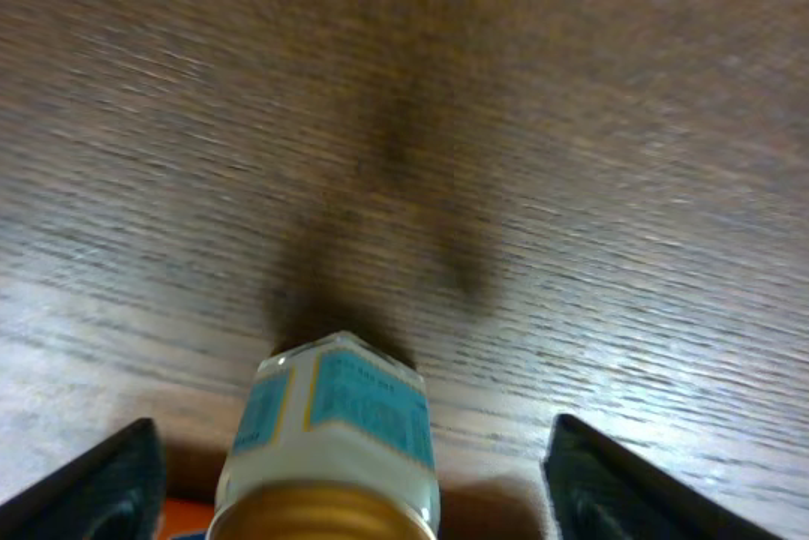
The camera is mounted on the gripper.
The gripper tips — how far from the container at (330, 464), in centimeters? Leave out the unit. 1.8
